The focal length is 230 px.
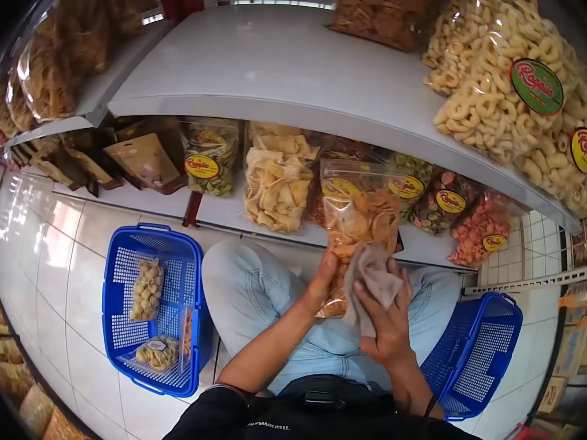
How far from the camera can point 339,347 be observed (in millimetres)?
478

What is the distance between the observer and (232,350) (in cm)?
40.6

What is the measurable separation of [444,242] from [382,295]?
1.569 ft

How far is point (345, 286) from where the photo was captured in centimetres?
26.7

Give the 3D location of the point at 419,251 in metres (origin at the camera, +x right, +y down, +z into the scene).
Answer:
(0.360, 0.091, 0.570)

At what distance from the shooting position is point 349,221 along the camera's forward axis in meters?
0.280

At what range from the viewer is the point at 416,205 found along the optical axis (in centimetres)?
54.9

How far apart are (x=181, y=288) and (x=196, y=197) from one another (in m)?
0.290

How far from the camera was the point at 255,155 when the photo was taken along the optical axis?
0.466m

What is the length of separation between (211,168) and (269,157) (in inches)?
6.20

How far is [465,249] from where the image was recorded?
0.507 meters

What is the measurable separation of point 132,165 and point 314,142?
1.566ft

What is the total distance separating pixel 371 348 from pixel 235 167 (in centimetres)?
51.5

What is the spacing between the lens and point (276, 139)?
1.530 feet

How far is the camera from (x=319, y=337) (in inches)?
18.35

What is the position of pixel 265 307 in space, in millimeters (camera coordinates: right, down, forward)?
(-53, 163, 398)

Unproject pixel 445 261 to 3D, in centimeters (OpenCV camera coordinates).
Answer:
(46.3, 12.8, 57.0)
